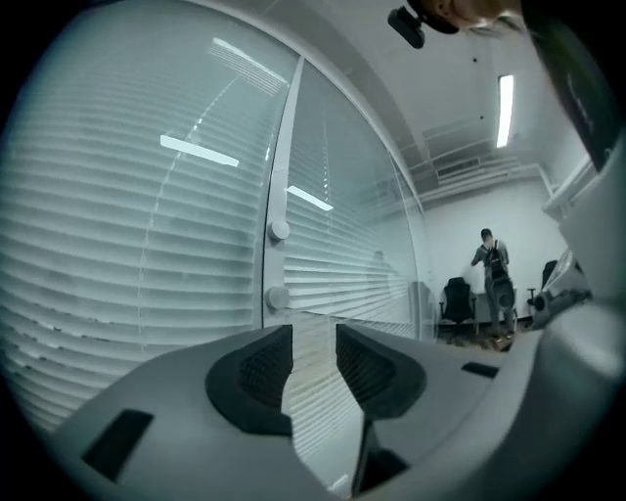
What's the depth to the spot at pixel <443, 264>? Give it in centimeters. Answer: 261.5 cm
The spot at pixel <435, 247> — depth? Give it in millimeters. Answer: 2764 mm
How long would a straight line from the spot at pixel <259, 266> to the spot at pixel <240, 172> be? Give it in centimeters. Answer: 16.8 cm
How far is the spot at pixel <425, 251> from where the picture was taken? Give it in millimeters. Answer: 1846 mm
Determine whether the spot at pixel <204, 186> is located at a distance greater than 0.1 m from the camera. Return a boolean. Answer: true
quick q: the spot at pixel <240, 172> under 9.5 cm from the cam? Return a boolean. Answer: false
